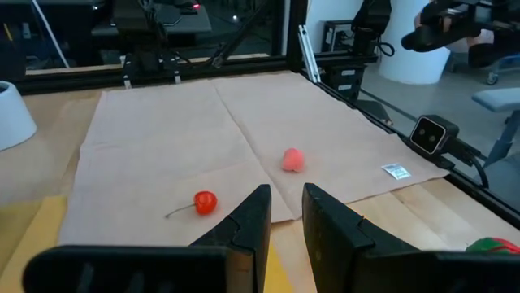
The forward distance from the fingertips along the gripper's axis to the yellow cloth at x=31, y=219 is 13.1 centimeters.
Centering the claw on the yellow cloth at x=31, y=219 means moving it 25.0 centimeters left and 10.5 centimeters down.
